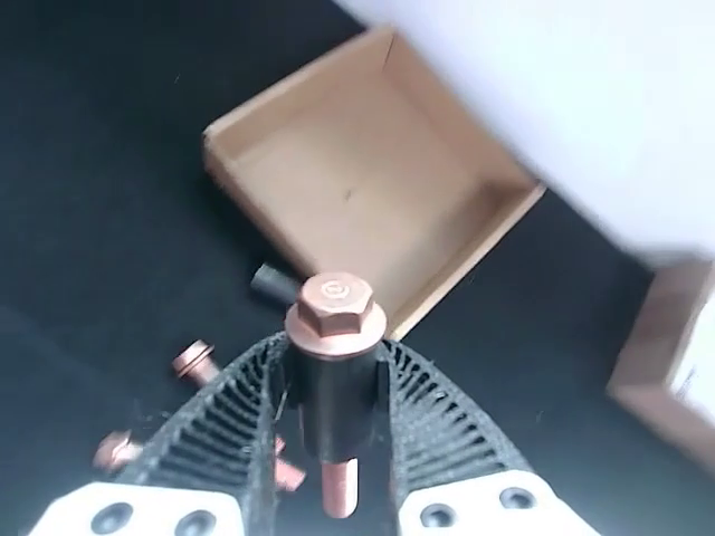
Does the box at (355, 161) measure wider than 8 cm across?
yes
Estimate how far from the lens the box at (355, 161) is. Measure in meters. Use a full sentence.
In this image, the depth of the box at (355, 161) is roughly 0.350 m.
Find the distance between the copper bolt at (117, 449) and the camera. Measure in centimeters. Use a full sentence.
The range from the camera to the copper bolt at (117, 449) is 26.4 cm.
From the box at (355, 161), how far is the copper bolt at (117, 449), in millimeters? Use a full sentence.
A string stretched from the box at (355, 161) to the copper bolt at (117, 449) would measure 224 mm.
